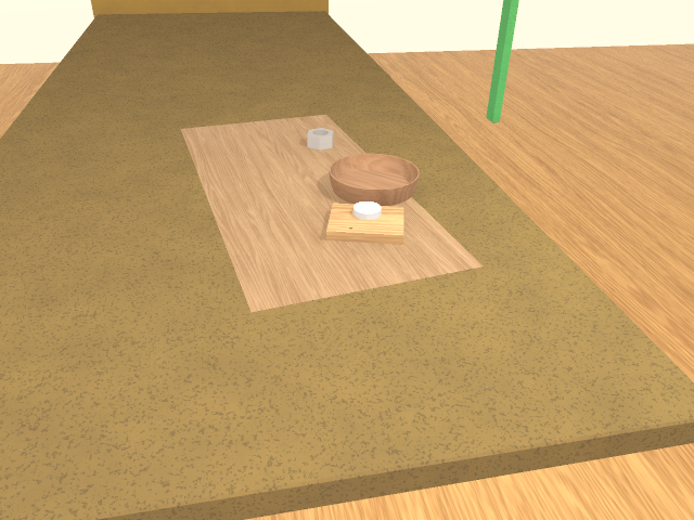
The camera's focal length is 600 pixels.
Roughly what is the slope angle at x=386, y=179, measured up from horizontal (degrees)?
approx. 0°
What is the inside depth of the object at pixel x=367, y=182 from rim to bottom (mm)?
approx. 23 mm
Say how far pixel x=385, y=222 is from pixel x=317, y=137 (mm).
approx. 271 mm
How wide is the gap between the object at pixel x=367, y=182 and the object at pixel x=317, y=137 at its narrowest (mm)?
approx. 94 mm
